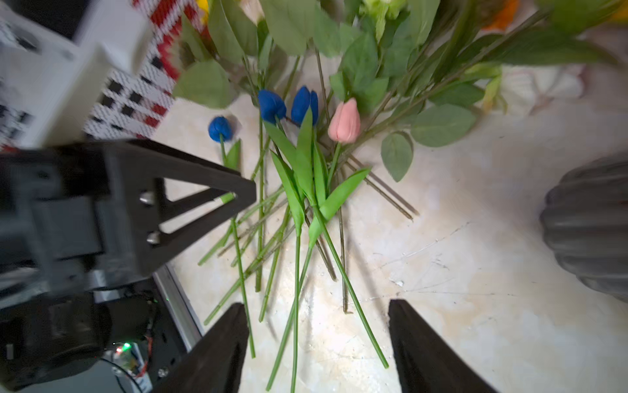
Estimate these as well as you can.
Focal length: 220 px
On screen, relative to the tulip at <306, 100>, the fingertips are lower.
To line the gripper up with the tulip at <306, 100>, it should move 14mm to the left and 62mm up.
